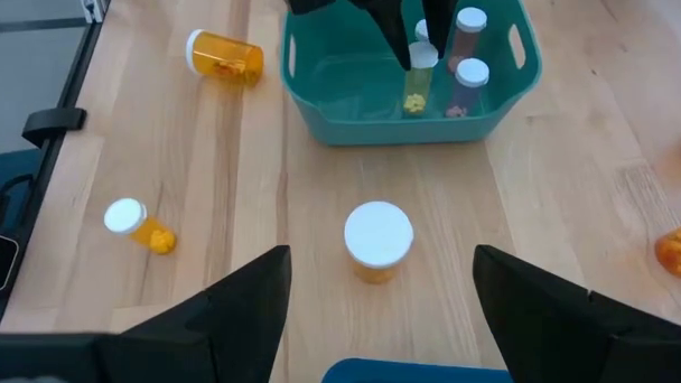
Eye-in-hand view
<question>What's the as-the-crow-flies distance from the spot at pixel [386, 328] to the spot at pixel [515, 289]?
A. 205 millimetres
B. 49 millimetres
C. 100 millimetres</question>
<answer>A</answer>
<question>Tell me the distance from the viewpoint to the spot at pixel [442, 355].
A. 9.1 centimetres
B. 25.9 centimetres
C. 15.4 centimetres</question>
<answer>B</answer>
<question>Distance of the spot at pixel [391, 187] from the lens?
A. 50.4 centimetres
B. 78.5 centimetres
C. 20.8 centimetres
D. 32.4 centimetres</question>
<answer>D</answer>
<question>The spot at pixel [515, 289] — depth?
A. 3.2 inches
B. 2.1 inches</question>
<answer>A</answer>
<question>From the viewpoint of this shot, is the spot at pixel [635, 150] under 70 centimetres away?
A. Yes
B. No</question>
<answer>A</answer>
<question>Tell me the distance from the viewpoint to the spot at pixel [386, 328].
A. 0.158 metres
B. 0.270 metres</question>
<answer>B</answer>
